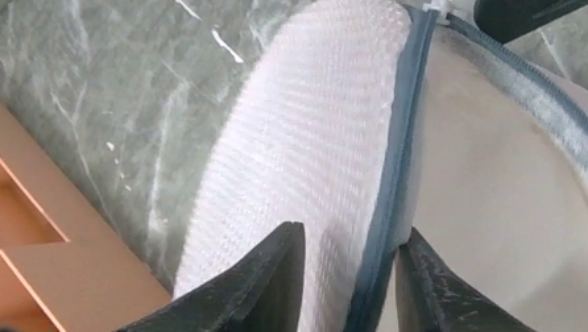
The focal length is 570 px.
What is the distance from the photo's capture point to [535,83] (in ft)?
0.501

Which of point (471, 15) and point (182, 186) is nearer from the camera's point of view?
point (471, 15)

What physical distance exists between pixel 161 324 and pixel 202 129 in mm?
284

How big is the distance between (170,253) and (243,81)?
116 millimetres

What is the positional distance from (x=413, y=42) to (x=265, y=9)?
0.220 meters

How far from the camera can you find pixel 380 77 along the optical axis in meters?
0.148

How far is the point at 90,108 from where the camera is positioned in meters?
0.397

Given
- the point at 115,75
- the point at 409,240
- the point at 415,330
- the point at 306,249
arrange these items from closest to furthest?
the point at 415,330 < the point at 409,240 < the point at 306,249 < the point at 115,75

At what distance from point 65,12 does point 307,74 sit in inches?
11.53

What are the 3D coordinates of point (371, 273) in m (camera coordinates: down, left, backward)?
(0.024, -0.017, -0.124)

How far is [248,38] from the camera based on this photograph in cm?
35.4

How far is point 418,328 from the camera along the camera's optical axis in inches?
3.10

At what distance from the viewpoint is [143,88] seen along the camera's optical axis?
0.382m

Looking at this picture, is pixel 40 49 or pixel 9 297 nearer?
pixel 9 297

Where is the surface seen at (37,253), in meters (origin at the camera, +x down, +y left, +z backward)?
(0.046, 0.131, -0.315)

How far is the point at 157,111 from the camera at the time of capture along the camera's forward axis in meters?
0.376

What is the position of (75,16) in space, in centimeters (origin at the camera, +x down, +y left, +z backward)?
(-10.1, 14.6, -40.8)

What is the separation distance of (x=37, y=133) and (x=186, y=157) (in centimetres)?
11.9

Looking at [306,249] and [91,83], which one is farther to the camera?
[91,83]

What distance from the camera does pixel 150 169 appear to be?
376 mm

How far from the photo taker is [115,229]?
0.383 m

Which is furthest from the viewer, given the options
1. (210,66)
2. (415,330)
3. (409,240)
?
(210,66)

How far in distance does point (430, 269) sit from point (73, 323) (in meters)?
0.232
